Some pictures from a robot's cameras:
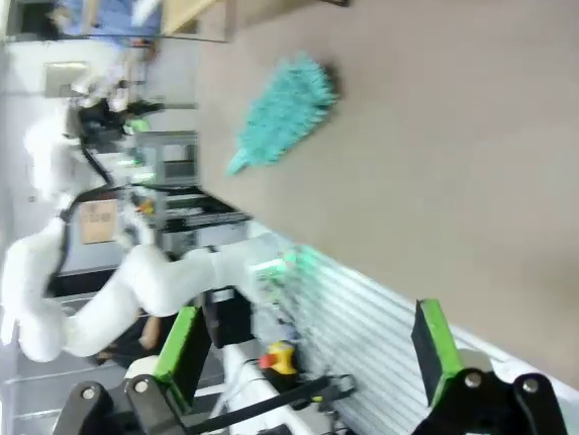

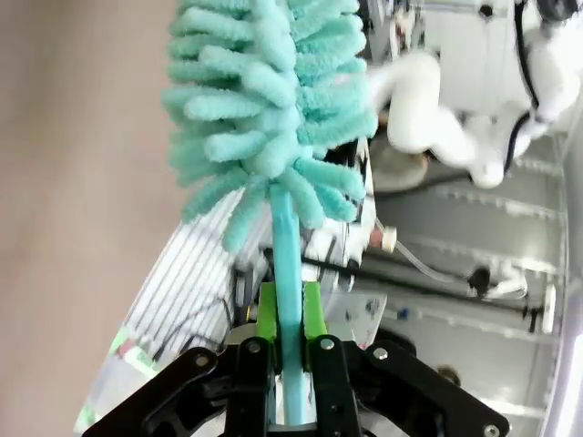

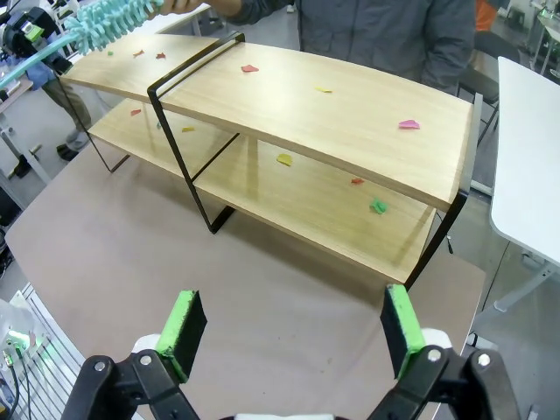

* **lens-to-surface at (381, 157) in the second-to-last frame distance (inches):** 81.8
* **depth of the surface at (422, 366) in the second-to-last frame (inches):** 3.8
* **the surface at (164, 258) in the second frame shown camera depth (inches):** 23.7
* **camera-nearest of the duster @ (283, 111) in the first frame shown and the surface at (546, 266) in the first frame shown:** surface at (546, 266) in the first frame shown
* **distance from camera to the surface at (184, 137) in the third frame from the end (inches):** 94.2
